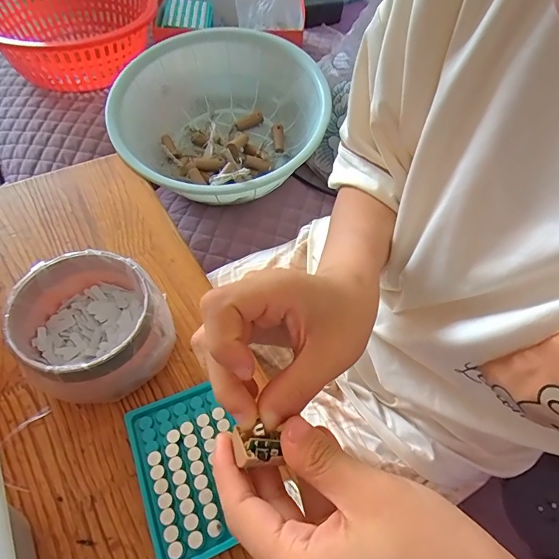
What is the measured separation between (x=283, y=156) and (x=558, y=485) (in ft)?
1.840

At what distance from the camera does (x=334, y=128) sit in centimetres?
60.1

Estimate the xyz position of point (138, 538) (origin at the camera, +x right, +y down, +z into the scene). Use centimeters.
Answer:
(-11.3, 20.7, 31.4)

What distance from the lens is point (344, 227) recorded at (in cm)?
32.1

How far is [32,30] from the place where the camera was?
834mm

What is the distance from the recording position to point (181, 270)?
18.17 inches

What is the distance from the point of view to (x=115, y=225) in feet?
1.612

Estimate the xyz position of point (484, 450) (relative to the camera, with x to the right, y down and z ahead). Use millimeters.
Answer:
(189, 158, 362)

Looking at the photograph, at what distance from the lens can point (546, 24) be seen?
188mm

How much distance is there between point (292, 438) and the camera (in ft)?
0.561

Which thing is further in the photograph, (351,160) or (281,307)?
(351,160)

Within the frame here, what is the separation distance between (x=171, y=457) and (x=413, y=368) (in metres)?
0.224

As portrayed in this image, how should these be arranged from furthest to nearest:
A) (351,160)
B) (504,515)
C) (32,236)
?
(32,236), (504,515), (351,160)

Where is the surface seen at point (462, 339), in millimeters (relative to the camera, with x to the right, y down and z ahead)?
(124, 41, 267)

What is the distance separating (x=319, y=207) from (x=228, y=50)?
1.008 ft

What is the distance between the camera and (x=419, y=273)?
29.0 centimetres

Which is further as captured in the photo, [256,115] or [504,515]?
[256,115]

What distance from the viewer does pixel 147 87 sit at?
0.628 metres

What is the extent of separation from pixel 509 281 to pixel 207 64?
620mm

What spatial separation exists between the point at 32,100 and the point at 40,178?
329 mm

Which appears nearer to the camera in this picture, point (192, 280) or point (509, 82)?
point (509, 82)

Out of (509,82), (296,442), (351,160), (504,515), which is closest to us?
(296,442)

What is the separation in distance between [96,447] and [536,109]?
0.406 meters
